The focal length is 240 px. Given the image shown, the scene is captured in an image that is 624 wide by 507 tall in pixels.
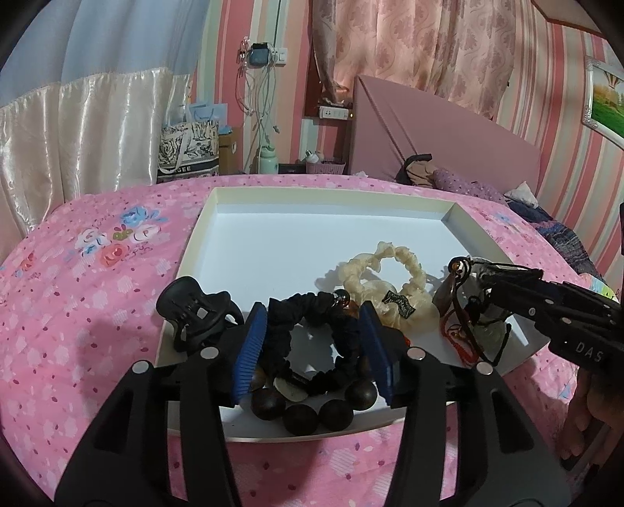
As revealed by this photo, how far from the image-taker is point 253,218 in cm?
26.5

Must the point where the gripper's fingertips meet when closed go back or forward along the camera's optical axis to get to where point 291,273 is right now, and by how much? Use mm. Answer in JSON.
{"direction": "forward", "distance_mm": 76}

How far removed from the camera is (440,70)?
0.931m

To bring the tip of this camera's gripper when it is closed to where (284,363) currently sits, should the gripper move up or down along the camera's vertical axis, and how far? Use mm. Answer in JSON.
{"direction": "down", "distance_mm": 31}

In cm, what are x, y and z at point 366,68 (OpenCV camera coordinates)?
(27.2, -90.1, 92.8)

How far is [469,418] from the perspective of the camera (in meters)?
0.048

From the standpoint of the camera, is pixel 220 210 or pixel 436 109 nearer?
pixel 220 210

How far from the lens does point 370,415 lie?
0.115 metres

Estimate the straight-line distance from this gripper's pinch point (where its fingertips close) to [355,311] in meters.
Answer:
0.037

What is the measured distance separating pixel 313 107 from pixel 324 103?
0.186ft

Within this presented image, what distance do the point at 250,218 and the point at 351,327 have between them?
17.6 cm

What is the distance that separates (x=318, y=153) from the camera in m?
1.184

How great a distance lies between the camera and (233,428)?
102 millimetres

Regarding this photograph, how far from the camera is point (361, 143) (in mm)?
1065

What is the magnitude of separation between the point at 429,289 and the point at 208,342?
0.192 meters

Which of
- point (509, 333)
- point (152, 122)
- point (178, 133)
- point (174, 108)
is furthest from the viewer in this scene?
point (174, 108)

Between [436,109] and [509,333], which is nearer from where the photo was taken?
[509,333]

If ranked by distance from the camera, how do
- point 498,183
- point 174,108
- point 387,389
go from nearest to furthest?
1. point 387,389
2. point 174,108
3. point 498,183

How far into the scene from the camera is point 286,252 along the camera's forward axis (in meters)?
0.226

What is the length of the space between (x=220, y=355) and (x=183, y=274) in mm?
101

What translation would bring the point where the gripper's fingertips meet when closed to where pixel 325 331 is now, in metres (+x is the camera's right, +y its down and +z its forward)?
(0.010, 0.023, 0.032)

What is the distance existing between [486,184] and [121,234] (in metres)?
1.381

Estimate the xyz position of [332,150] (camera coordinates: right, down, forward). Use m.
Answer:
(0.107, -0.521, 1.194)

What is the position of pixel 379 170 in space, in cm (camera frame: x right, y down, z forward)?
(34.5, -40.3, 115.6)

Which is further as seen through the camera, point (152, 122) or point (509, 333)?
point (152, 122)

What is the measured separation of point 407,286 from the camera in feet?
0.574

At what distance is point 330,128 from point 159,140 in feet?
2.790
